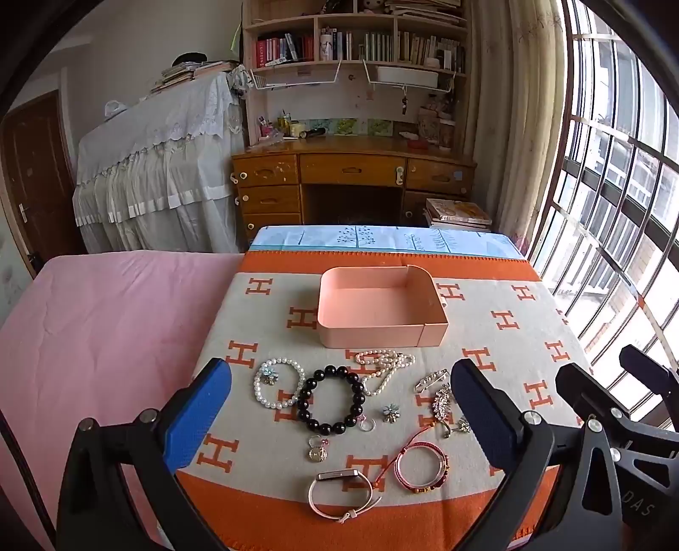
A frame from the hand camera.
1. depth from camera for the spot at (186, 134)
Use centimeters.
100.9 cm
2. What depth does the camera see the spot at (387, 100) at, in centimeters?
127.3 cm
3. Quick one: the spot at (225, 439) nearer the lens than the spot at (164, 306)? (Y/N)
Y
